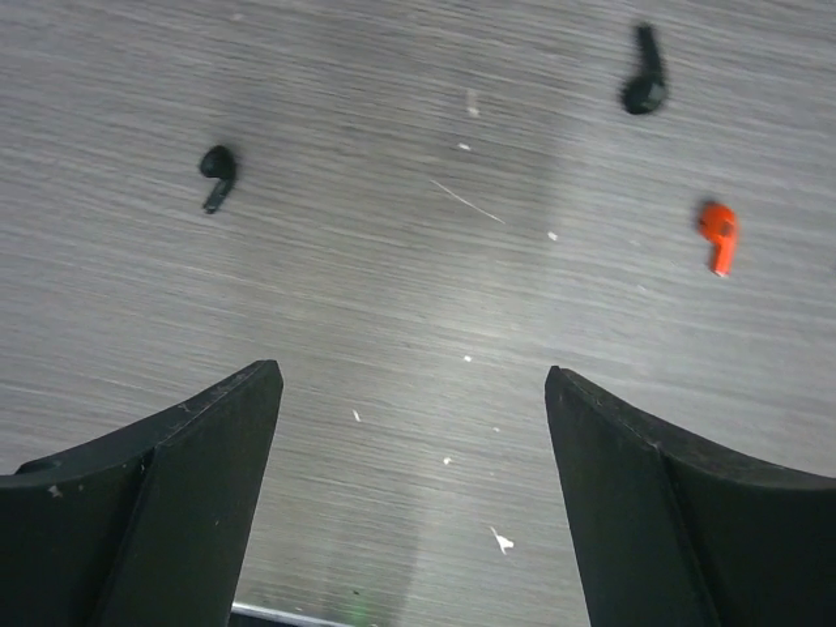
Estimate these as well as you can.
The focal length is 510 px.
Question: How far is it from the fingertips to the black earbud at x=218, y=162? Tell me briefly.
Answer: Something like 13.8 centimeters.

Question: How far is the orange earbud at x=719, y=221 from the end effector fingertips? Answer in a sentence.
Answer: It measures 15.2 centimeters.

